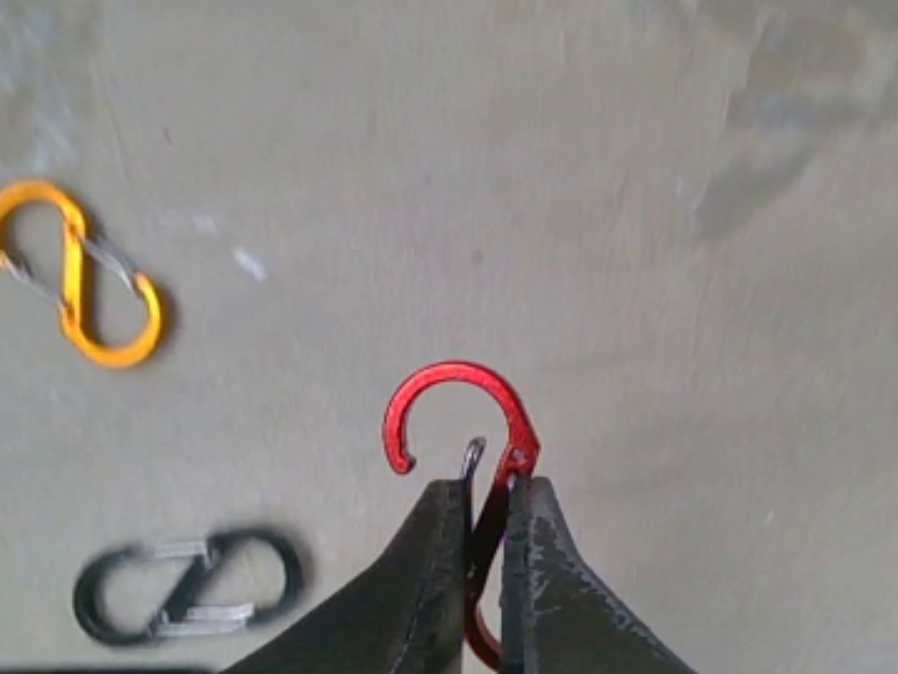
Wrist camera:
Suppose a robot labels objects in order along a horizontal pass, and the black clip near 180,617 gets a later label than the red clip near 520,455. Did it start at the left or right?
A. right
B. left
-> A
Suppose the lens is sharp at the distance of the red clip near 520,455. Is the black clip near 180,617 blurry from being in front of the focus or behind the focus?
A. in front of the focus
B. behind the focus
-> B
Looking at this photo, which side of the red clip near 520,455 holds the black clip near 180,617, left or right?
A. right
B. left
-> B
A time-of-flight sensor at the camera times light round trips. Which gives the shorter round trip: the red clip near 520,455 or the black clip near 180,617?
A. the black clip
B. the red clip
-> B
To tow the orange clip near 21,193 closer to the centre of the photo, which side of it should the rope be tied to, left or right?
A. right
B. left
-> A
Would the orange clip near 21,193 be in the half of this photo touching the neighbouring image if the neighbour went on the right?
A. yes
B. no
-> B
